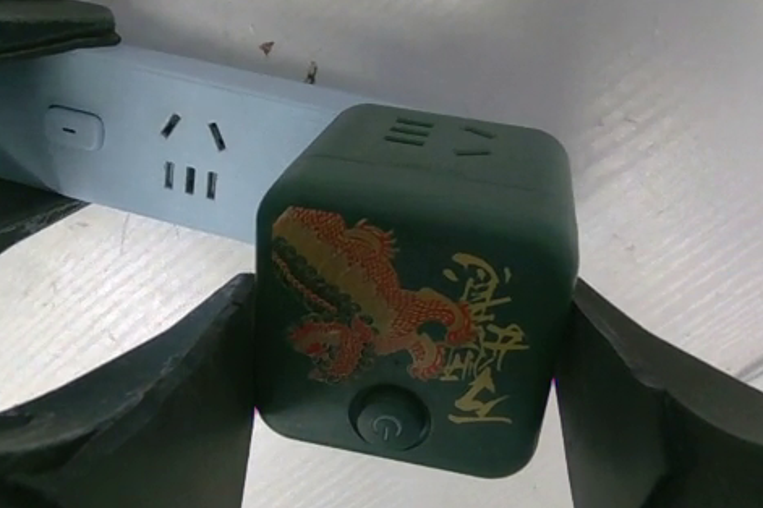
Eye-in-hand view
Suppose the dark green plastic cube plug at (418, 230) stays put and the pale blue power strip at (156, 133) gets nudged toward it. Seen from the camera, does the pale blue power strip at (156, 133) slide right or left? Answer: Right
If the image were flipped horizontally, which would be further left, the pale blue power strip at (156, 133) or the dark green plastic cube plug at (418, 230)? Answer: The dark green plastic cube plug
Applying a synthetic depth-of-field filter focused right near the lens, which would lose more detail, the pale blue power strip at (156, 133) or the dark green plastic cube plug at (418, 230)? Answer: The pale blue power strip
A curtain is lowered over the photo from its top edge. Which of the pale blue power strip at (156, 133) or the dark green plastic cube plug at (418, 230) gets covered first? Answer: The pale blue power strip
